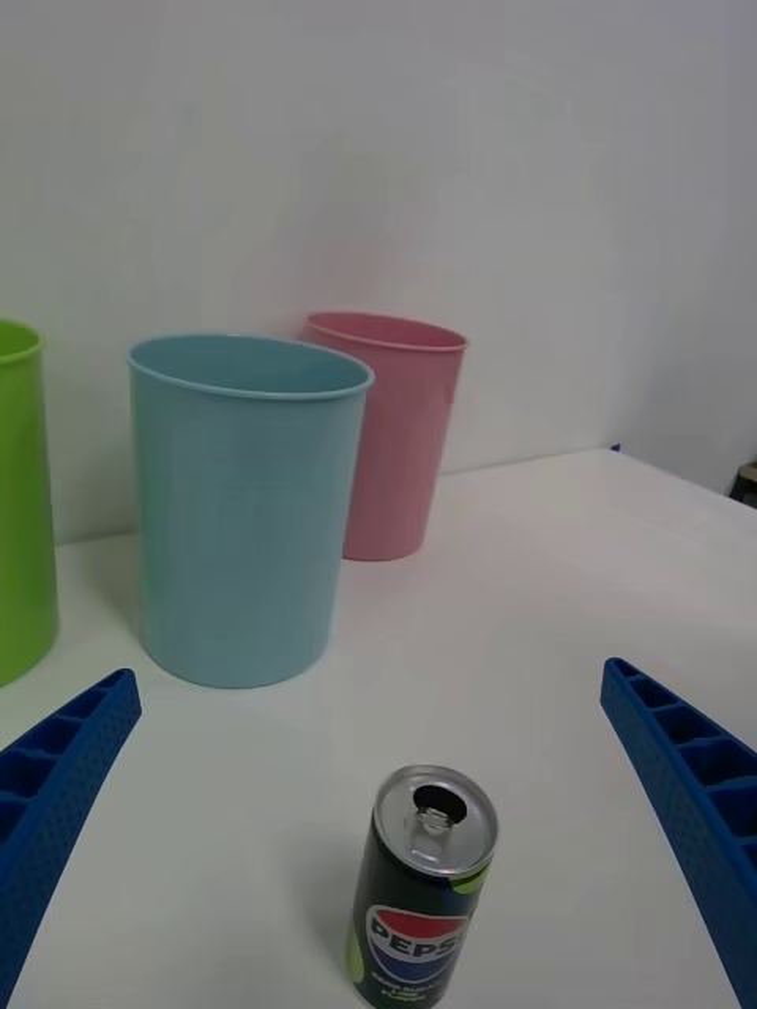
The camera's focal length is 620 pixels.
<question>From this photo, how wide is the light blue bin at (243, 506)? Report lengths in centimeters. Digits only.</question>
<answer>14.3</answer>
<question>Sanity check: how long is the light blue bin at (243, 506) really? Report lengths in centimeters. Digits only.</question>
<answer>26.9</answer>
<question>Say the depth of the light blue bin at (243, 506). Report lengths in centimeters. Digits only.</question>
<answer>38.4</answer>
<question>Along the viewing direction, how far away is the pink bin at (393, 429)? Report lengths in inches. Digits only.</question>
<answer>22.7</answer>
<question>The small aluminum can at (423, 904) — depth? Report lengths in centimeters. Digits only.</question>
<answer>24.1</answer>
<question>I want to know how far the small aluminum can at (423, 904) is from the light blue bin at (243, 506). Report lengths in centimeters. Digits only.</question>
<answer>23.5</answer>
